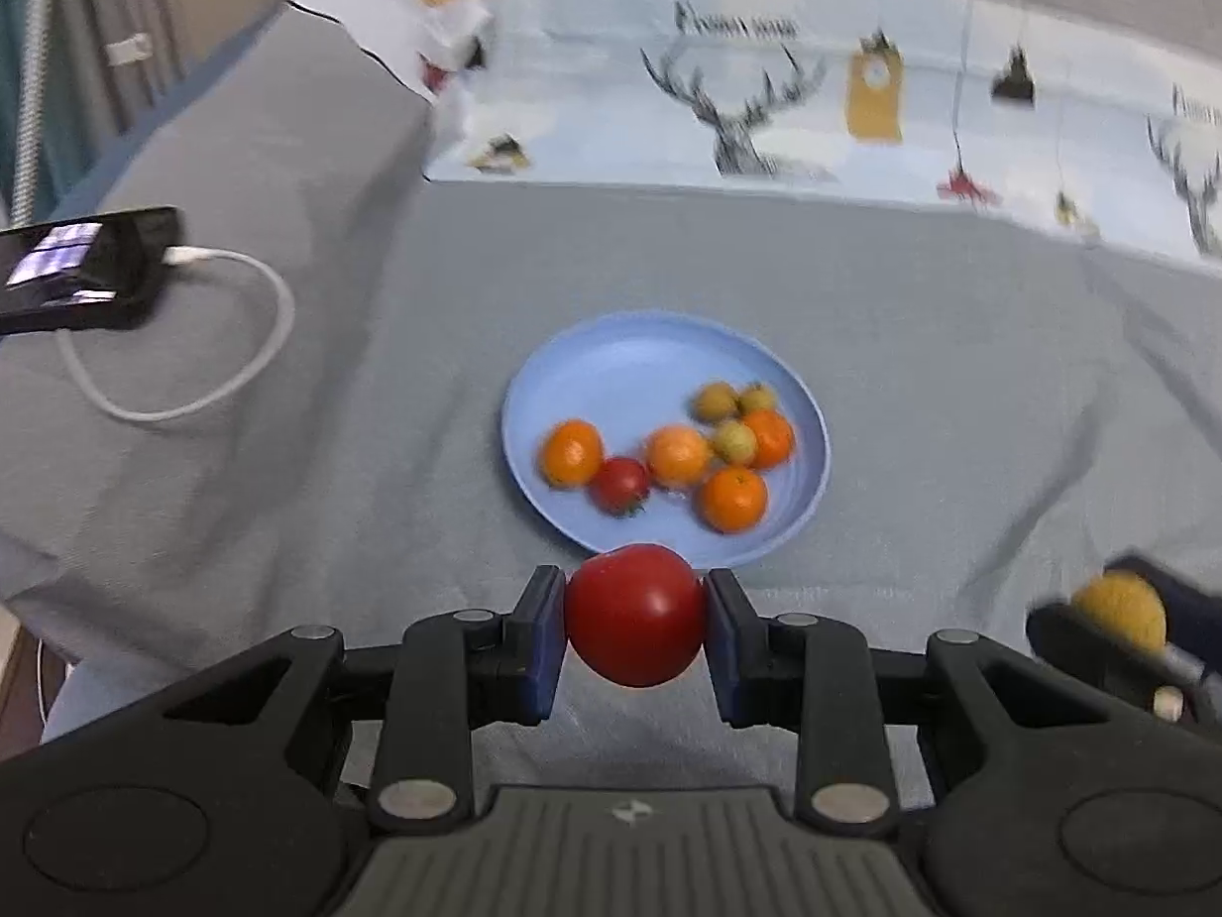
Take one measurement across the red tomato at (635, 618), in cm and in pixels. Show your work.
Real span ≈ 2.8 cm
Opposite edges: (635, 545), (635, 688)
Span in the image = 688 - 545 = 143 px
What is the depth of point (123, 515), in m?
0.243
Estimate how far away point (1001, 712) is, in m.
0.072
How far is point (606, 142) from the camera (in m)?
0.693
